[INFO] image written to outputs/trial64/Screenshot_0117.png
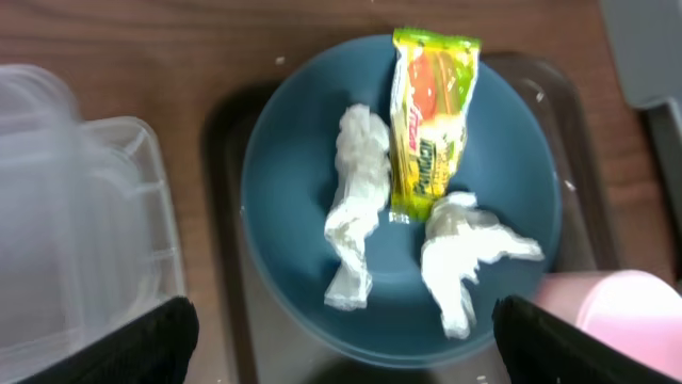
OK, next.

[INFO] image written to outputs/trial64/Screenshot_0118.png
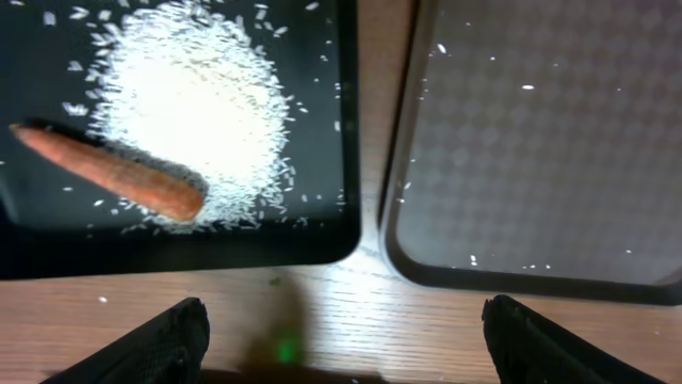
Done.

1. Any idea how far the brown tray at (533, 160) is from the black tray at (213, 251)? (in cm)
Roughly 24.7 centimetres in a straight line.
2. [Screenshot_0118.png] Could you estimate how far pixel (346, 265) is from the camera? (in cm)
About 28.4 centimetres from the camera.
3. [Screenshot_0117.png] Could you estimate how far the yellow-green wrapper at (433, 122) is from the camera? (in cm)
It's about 23.7 centimetres away.
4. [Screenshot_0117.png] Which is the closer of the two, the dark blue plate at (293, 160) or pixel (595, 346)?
The nearer one is pixel (595, 346).
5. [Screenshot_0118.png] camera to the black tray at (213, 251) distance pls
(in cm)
Maybe 25.3 centimetres.
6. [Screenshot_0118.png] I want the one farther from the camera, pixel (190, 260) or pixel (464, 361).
Pixel (464, 361) sits farther back.
